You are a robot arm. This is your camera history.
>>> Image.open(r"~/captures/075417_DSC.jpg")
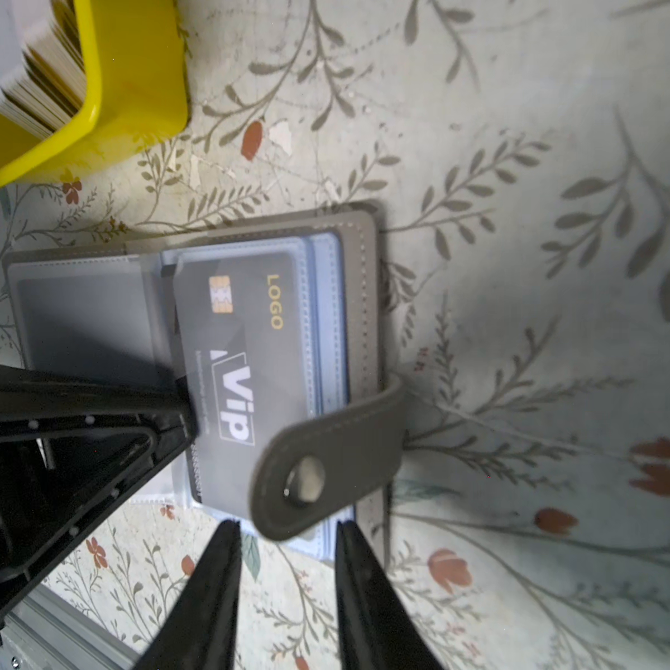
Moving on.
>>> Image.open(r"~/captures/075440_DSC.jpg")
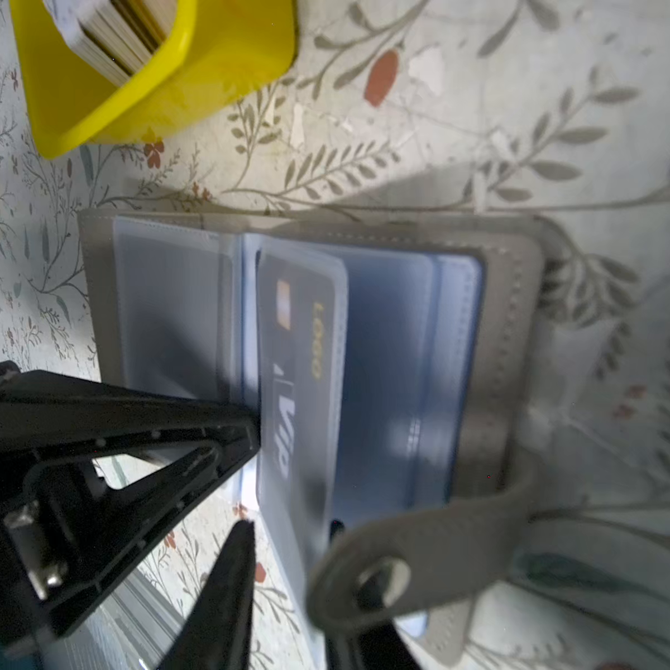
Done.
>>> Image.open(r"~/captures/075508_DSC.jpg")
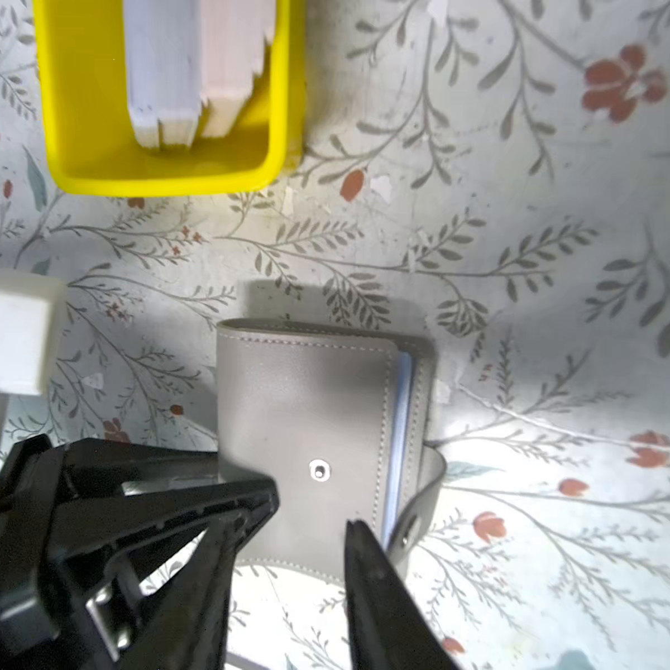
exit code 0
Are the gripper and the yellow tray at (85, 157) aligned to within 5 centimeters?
no
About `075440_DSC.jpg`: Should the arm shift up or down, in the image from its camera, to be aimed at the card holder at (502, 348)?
up
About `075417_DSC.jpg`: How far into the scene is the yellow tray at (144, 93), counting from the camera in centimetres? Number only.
10.8
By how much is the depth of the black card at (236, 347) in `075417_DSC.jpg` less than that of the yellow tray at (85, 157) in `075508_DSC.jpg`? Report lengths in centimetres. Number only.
2.2
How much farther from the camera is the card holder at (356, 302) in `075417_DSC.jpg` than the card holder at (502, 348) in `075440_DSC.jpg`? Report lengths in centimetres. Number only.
2.6
